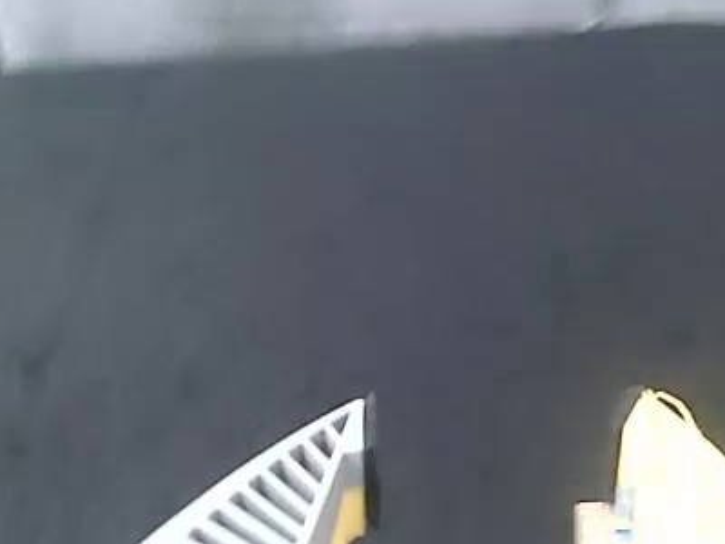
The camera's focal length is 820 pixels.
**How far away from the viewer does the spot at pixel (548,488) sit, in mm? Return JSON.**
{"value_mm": 303}

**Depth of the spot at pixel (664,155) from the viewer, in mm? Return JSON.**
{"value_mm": 406}

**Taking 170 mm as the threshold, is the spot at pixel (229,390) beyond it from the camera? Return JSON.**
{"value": true}

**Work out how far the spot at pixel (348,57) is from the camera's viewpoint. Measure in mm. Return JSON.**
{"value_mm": 485}

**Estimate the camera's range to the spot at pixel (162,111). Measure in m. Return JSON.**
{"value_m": 0.471}

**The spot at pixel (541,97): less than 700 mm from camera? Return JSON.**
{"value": true}

